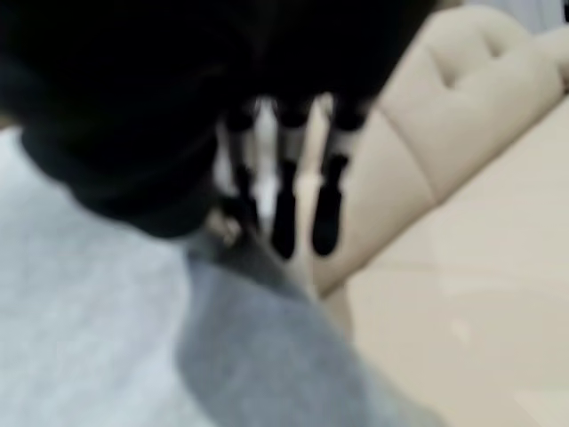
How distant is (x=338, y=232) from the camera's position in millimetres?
116

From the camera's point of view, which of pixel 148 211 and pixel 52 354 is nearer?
pixel 148 211

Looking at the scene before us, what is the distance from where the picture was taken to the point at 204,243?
0.373ft

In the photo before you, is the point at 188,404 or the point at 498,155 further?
the point at 498,155

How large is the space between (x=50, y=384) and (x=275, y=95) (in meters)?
0.139

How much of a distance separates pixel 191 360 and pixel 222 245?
0.048m

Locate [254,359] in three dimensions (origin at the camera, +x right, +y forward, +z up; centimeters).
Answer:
(-0.6, 11.1, -5.2)

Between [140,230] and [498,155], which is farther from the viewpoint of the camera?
[498,155]

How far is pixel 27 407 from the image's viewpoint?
4.30 inches

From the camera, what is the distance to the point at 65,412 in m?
0.108

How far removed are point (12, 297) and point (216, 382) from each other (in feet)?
0.344

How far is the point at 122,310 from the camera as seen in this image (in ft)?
0.413

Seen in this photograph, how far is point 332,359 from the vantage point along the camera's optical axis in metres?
0.111

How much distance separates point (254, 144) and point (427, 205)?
0.389m

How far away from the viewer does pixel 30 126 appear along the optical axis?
0.052m

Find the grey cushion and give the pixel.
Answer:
(99, 338)

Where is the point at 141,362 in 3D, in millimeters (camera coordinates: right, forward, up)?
(-53, 116, -56)

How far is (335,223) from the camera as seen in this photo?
0.379 ft
